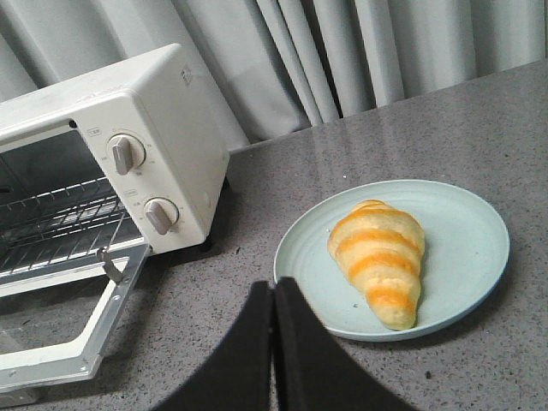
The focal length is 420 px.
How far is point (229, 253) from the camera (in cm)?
47.5
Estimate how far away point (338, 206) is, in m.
0.451
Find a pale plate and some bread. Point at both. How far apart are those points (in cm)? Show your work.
Pale plate: pixel (465, 259), depth ≈ 35.2 cm
Bread: pixel (375, 244), depth ≈ 34.4 cm
Gap in the image plane ≈ 7.7 cm
Depth gap = 35.2 - 34.4 = 0.8 cm
Straight-line distance = √(gap in the image plane² + depth gap²) = √(7.7² + 0.8²) = 7.7 cm
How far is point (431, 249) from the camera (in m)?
0.374
